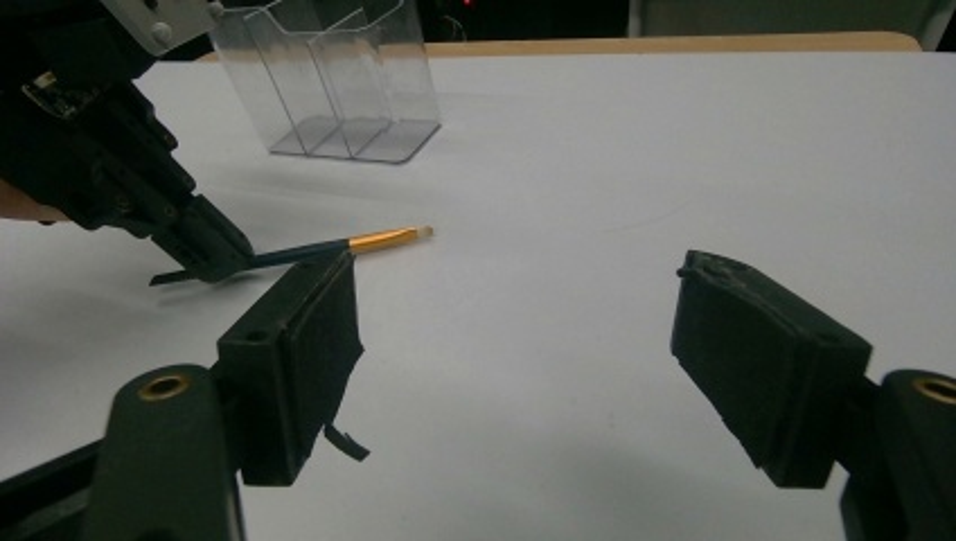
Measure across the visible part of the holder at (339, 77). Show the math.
Physical size ~ 13.7 cm
Opposite edges: (231, 82), (431, 82)
Size in the image = 431 - 231 = 200 px
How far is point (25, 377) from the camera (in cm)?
23.2
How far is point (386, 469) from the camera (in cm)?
16.9
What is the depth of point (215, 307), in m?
0.248
